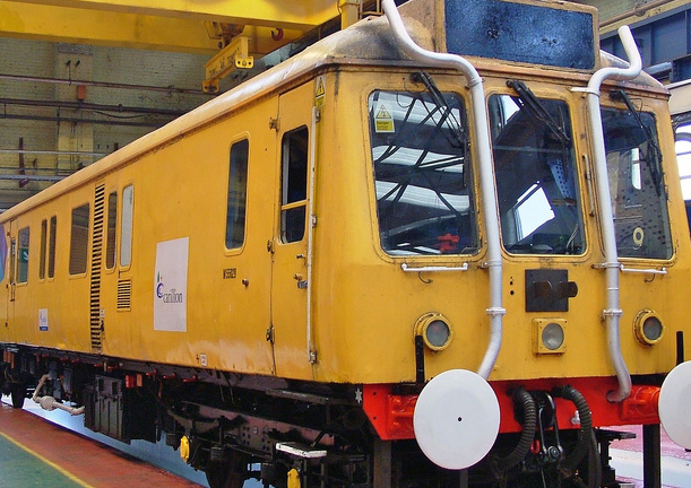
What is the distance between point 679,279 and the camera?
21.1ft

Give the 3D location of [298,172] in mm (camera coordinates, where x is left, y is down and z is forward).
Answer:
(297, -449, 6275)

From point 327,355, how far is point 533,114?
1963 millimetres

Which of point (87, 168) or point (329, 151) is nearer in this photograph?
point (329, 151)

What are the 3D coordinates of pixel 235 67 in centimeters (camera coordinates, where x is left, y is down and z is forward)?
(158, -255, 1453)

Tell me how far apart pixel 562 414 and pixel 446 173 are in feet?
5.38

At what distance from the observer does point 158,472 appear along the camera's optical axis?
32.9 ft

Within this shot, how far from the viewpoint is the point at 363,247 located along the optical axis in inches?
221

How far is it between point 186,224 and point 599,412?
3.49 m

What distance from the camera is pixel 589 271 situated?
606cm

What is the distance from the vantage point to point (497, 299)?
566cm

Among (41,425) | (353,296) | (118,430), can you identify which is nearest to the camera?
(353,296)

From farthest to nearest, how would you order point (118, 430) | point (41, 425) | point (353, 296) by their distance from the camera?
1. point (41, 425)
2. point (118, 430)
3. point (353, 296)

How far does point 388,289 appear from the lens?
5617 millimetres

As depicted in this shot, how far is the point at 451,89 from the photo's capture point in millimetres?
6006

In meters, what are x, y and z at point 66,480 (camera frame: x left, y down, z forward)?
(2.60, 2.20, 9.24)

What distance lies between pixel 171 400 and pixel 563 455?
13.9 feet

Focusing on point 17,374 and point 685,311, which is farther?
point 17,374

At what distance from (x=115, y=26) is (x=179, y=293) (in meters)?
7.93

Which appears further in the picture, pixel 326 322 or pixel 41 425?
pixel 41 425

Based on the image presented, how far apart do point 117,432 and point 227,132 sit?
4.66 meters

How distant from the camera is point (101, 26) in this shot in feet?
48.0

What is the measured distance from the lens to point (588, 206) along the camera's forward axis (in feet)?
20.2
